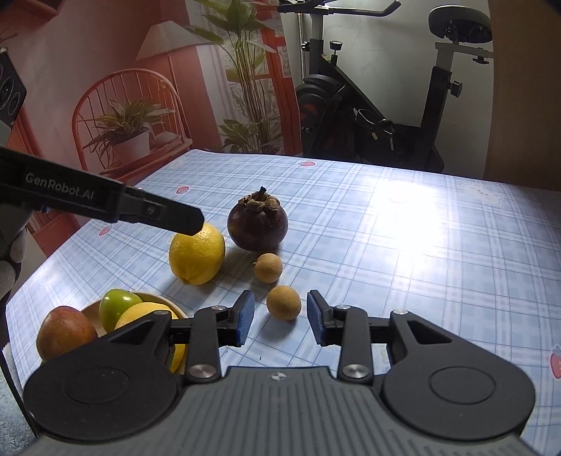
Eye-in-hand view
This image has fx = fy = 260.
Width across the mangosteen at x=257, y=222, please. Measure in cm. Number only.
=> 5.8
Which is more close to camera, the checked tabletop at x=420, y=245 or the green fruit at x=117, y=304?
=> green fruit
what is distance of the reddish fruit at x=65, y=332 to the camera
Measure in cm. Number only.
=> 15.3
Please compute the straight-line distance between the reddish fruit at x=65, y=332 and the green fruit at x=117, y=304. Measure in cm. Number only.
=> 5.8
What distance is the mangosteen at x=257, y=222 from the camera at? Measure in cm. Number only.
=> 24.8
